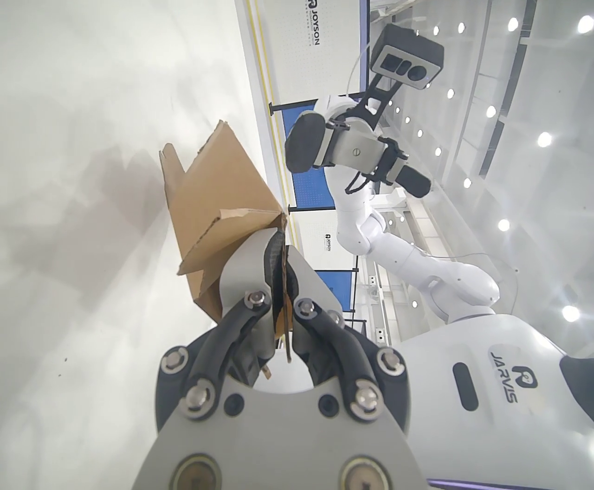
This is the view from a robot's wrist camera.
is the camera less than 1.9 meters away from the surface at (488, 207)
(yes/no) no
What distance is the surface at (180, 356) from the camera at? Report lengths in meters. about 0.070 meters
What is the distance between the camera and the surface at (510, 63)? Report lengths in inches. about 122.7 inches
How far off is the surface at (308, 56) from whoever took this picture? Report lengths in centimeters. about 227.2 centimeters
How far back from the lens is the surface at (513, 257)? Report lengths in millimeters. about 3508 millimeters
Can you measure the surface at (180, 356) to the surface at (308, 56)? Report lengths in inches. about 120.0 inches
